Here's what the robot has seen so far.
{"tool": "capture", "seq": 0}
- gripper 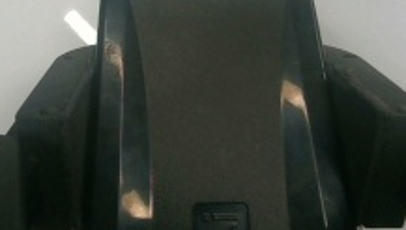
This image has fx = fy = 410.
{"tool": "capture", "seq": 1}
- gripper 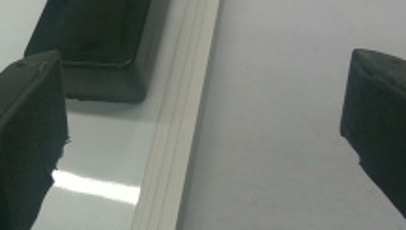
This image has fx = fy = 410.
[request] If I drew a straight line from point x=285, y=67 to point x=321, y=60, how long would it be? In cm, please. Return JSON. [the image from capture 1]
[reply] {"estimate_cm": 1.8}
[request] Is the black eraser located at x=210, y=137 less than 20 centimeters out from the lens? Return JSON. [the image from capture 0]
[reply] {"estimate": true}
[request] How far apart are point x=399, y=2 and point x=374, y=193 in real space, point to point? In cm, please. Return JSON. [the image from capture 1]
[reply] {"estimate_cm": 10.7}
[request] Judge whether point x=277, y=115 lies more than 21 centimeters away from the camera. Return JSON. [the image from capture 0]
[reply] {"estimate": false}
